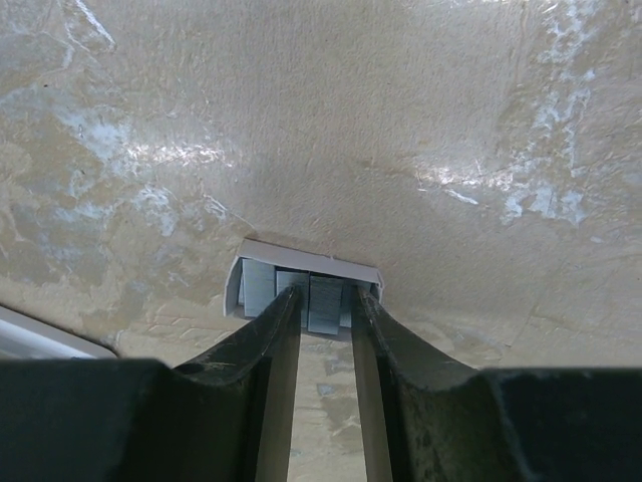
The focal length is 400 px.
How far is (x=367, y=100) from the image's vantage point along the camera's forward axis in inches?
5.01

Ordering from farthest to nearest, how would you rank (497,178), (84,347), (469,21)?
(84,347), (497,178), (469,21)

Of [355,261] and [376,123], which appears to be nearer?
[376,123]

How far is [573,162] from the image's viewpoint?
0.132 m

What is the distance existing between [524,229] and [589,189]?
25 millimetres

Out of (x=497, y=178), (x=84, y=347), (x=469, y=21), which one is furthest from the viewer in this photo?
(x=84, y=347)

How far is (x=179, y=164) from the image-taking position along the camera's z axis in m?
0.142

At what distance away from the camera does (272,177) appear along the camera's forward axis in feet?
0.466

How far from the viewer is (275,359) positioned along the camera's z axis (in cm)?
8.2

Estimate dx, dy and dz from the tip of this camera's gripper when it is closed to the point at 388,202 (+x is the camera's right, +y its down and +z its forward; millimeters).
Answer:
(23, -34, -6)

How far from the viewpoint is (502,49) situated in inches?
4.63

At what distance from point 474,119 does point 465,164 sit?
15mm

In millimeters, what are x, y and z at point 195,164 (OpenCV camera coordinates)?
(-48, -30, 142)

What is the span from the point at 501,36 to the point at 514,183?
0.047m

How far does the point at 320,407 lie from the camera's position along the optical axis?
19.7cm

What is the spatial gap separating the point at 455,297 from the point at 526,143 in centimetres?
6.5

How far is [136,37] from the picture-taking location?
12.3 cm

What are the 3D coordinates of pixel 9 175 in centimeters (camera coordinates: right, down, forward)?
(-12.2, -2.7, 14.8)

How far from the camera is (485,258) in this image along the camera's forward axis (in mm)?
151

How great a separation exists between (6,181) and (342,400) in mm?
171

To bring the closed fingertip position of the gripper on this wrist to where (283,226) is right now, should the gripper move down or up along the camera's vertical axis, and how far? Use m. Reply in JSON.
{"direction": "up", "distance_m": 0.026}

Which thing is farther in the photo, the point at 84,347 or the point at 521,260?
the point at 84,347

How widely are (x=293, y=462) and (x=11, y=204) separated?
0.611ft

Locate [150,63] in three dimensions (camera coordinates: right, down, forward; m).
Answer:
(-0.058, -0.059, 0.126)

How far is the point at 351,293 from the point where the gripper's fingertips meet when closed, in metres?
0.010

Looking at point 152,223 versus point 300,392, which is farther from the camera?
point 300,392

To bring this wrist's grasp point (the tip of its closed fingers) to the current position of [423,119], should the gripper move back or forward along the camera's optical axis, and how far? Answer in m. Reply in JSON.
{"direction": "back", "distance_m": 0.020}
